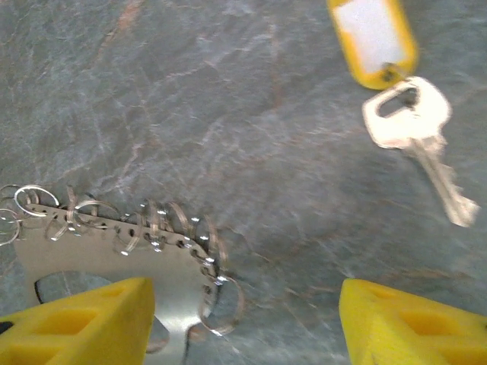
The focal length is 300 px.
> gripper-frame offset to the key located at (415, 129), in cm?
Right: 5.9 cm, then up: 4.3 cm, then forward: 3.2 cm
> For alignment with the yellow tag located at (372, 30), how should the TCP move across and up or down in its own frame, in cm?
Right: 4.5 cm, then up: 7.5 cm
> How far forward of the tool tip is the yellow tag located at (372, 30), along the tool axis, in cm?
Approx. 5.2 cm
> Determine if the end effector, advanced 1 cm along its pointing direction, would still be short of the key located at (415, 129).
Yes
